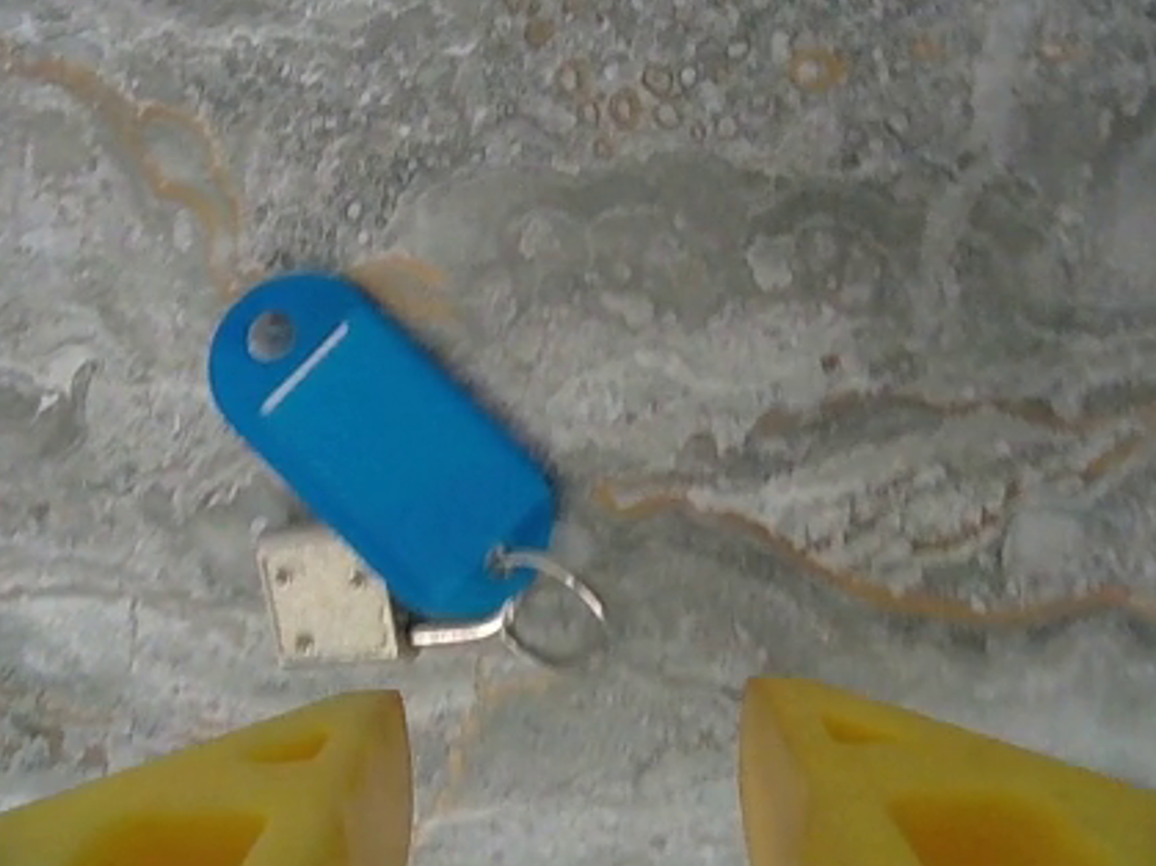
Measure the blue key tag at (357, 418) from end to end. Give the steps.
Physical size ≈ 4.9 cm
Opposite edges: (239, 301), (526, 587)
Apparent size = √((526 − 239)² + (587 − 301)²) = 405 px
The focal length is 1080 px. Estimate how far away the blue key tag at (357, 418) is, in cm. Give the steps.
Distance = focal length × physical size / apparent size = 1080 × 4.9 / 405 = 13.1 cm
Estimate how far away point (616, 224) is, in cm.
12.3
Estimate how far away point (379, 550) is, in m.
0.126
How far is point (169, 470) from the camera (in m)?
0.143
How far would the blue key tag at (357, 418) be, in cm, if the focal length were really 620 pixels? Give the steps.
Distance = focal length × physical size / apparent size = 620 × 4.9 / 405 = 7.5 cm
